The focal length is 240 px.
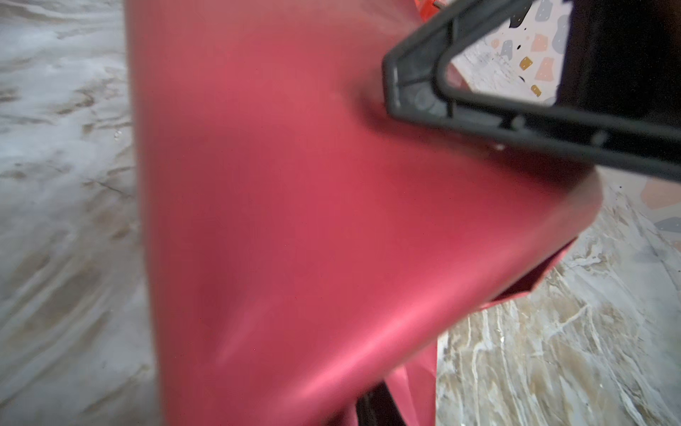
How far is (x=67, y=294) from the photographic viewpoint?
0.086 meters

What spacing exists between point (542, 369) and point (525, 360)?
1.5 cm

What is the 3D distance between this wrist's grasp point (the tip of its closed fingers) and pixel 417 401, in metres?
0.053

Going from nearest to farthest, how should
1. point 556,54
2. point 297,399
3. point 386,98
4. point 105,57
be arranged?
point 297,399 < point 386,98 < point 105,57 < point 556,54

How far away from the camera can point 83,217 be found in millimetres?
99

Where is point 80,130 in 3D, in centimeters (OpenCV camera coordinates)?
(-12.2, -4.3, 11.4)

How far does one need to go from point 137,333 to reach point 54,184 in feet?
0.233

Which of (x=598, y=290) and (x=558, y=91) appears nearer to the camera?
(x=558, y=91)

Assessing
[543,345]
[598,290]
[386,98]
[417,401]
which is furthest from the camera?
[598,290]

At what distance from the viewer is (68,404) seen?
0.075 m

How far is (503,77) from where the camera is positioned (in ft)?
1.410

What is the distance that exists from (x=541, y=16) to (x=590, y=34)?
640mm

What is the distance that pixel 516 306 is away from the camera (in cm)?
17.4

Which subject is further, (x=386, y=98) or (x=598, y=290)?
(x=598, y=290)

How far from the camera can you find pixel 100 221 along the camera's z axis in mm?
100

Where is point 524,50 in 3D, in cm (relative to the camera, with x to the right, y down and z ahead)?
(41.0, -35.5, 51.7)

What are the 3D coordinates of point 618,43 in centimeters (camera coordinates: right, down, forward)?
(8.3, -5.0, 7.0)

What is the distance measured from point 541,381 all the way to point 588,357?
66mm

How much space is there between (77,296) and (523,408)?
0.223m

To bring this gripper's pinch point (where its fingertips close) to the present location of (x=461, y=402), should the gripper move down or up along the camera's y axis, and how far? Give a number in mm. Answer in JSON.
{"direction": "down", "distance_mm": 36}

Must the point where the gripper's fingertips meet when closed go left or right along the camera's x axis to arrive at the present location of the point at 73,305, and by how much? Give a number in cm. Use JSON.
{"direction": "left", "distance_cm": 9.4}

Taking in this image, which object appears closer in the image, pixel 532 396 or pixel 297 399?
pixel 297 399

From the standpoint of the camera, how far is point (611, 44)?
0.071 meters

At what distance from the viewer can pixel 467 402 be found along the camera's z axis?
12.6 cm

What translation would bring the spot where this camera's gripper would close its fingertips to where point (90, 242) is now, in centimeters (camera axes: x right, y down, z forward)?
(-9.8, -4.5, 0.2)

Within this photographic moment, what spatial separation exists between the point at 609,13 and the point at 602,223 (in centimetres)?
35.5

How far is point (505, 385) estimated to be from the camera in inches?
5.51
